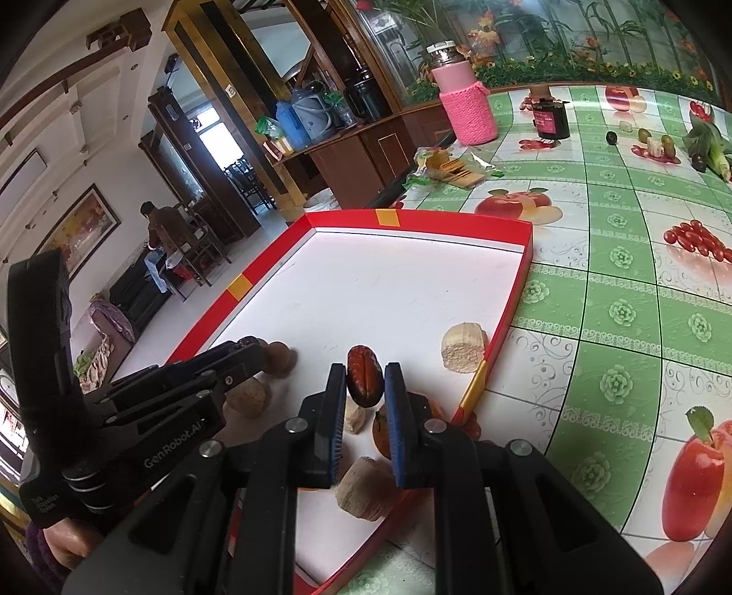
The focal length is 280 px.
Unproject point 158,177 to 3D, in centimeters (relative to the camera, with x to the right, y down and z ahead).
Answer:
(-343.5, -208.4, 348.0)

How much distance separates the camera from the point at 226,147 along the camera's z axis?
3.572 m

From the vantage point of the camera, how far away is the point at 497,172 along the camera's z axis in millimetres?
290

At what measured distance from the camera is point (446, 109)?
1.220 ft

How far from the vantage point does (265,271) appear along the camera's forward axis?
307mm

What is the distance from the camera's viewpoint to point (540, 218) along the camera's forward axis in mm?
205

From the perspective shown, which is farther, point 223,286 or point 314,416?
point 223,286

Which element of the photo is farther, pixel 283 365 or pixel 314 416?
pixel 283 365

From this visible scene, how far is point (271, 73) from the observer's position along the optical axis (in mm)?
1527

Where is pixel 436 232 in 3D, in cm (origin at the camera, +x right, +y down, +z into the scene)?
(6.3, -5.9, 23.2)

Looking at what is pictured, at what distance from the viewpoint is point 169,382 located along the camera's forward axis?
0.143 m

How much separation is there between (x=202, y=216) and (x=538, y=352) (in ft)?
13.442

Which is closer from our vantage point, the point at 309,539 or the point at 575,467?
the point at 575,467

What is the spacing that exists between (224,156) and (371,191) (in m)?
3.427

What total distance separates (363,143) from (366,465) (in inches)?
58.04

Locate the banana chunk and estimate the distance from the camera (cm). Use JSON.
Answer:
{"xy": [464, 347], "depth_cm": 13.4}

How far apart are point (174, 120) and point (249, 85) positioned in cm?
187.9

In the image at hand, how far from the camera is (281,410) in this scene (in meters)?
0.176
